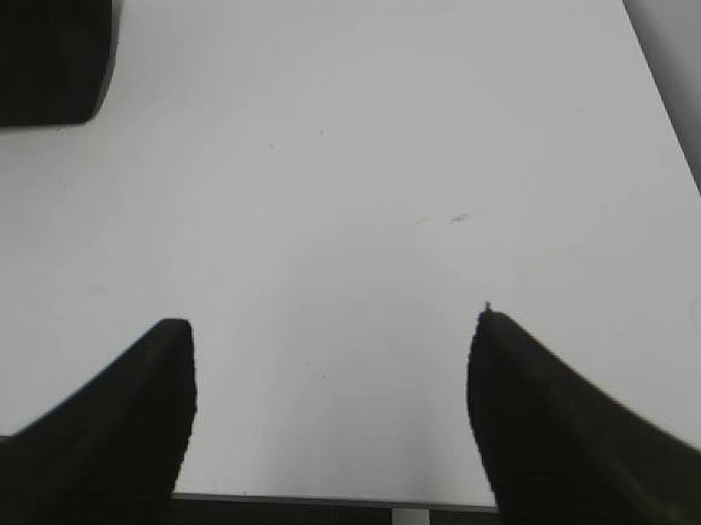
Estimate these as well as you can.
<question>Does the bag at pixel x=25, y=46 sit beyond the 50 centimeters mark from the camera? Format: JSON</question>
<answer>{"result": false}</answer>
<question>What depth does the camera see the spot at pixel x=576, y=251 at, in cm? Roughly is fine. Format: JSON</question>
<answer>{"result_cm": 39}</answer>
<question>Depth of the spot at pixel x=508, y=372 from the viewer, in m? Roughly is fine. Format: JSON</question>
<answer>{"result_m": 0.10}</answer>
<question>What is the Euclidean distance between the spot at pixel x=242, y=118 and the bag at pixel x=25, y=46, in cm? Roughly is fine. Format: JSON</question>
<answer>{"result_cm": 15}</answer>
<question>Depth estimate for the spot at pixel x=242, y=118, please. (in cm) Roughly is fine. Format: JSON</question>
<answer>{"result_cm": 44}</answer>
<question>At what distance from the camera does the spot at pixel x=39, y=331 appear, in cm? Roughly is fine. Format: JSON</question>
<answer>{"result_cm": 34}</answer>
